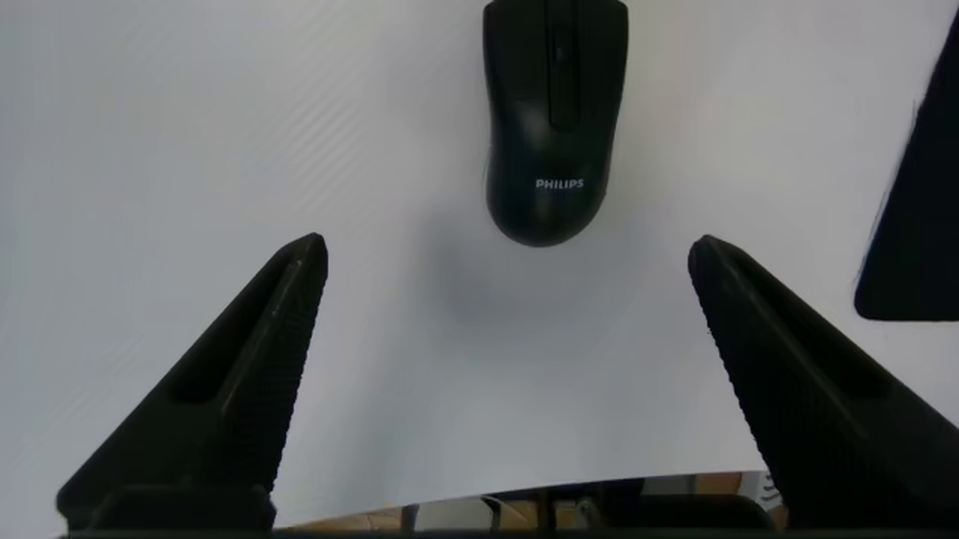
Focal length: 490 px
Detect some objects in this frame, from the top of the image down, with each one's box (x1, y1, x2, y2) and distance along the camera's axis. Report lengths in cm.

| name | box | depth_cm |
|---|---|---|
| black computer mouse | [484, 0, 628, 247] | 18.7 |
| black mouse pad | [856, 15, 959, 320] | 26.3 |

